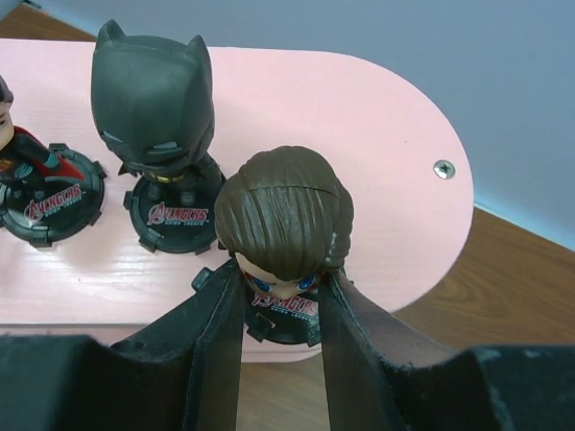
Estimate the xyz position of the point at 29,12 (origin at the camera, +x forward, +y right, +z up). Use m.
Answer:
(0.739, -0.471, 0.372)

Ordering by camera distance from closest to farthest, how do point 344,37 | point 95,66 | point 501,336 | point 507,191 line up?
point 95,66 → point 344,37 → point 501,336 → point 507,191

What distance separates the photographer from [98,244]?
0.695 ft

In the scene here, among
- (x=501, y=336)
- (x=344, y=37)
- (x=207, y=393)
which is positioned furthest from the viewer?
(x=501, y=336)

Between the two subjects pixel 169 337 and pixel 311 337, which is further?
pixel 311 337

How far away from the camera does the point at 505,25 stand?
41.3 centimetres

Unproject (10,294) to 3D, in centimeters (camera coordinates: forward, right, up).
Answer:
(19.9, -13.6, -3.9)

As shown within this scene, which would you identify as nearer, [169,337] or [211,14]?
[169,337]

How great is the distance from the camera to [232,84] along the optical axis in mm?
261

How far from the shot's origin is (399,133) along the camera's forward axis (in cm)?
25.5

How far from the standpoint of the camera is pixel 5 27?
0.719 meters

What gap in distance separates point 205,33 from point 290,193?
593 mm

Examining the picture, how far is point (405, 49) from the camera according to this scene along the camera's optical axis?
49.1 centimetres

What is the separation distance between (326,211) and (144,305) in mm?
127

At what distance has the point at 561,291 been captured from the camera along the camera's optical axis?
0.608 metres

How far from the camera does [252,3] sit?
1.758ft

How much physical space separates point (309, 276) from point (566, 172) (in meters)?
0.558

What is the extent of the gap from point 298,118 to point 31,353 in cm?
23.3

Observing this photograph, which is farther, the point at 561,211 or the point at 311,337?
the point at 561,211

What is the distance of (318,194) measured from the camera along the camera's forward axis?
116mm

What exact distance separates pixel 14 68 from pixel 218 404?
0.269 meters

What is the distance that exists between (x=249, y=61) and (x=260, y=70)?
1.0 cm

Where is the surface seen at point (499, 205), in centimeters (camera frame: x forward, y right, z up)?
(64.7, 33.5, 1.7)
